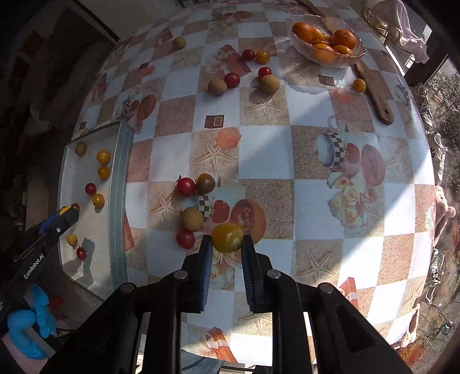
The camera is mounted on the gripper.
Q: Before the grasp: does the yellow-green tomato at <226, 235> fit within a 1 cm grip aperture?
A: No
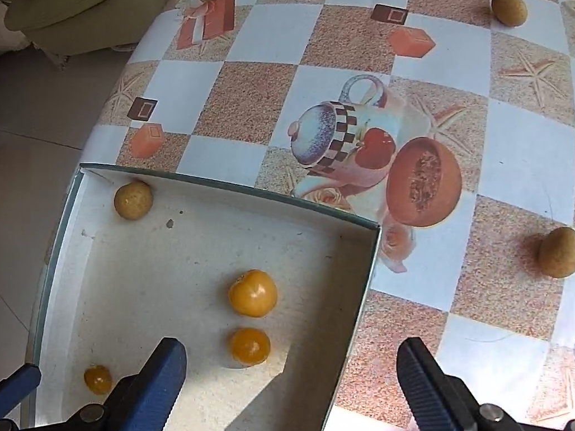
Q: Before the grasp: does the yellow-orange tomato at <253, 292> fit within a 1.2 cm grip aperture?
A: No
